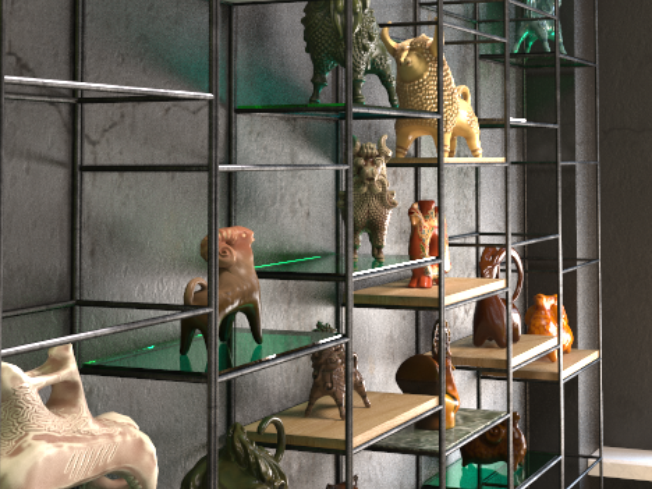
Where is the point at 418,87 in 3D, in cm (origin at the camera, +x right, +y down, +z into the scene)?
(23, -38, 299)

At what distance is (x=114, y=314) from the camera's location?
2.22 meters

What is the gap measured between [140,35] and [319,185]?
30.5 inches

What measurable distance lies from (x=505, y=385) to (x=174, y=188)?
2085 millimetres

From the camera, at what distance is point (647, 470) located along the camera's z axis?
434 cm

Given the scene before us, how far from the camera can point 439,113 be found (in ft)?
9.37

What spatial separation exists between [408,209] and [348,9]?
2.55 feet

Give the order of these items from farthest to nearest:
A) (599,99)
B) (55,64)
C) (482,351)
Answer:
1. (599,99)
2. (482,351)
3. (55,64)

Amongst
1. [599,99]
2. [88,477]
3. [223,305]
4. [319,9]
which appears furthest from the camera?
[599,99]

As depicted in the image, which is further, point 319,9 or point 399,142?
point 399,142

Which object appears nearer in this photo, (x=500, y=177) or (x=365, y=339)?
(x=365, y=339)

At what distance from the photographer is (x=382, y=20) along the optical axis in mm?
3207

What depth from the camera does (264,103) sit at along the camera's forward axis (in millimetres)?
2663

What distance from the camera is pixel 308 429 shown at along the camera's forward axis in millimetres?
2578

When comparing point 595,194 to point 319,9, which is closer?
point 319,9

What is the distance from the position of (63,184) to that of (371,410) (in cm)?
98

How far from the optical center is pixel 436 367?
307 centimetres

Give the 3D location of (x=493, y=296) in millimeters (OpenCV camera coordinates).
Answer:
(480, 146, 3533)

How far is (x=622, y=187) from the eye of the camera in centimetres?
450

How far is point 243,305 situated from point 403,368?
3.06ft

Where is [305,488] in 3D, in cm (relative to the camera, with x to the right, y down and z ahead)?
(-4, 55, 290)

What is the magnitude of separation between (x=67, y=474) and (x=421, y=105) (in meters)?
1.50

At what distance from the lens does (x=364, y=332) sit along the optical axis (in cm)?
316
